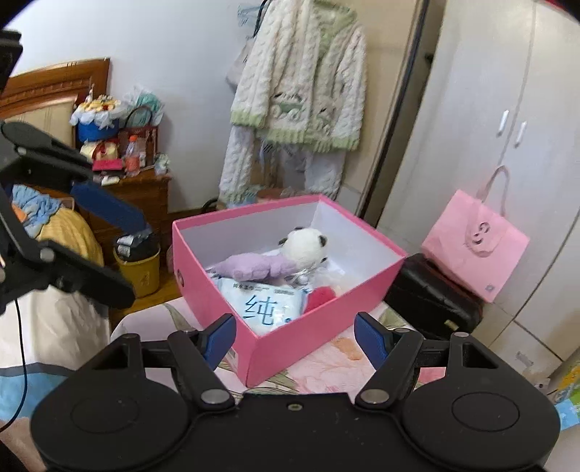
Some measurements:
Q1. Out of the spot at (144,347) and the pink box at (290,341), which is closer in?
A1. the spot at (144,347)

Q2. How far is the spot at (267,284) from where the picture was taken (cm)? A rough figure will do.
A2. 39 centimetres

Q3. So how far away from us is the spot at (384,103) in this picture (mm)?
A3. 984 millimetres

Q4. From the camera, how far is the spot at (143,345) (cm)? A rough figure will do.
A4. 8 centimetres

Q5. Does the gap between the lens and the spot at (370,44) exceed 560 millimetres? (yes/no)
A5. yes

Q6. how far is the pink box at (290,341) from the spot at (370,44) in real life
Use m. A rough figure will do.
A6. 1.26 metres

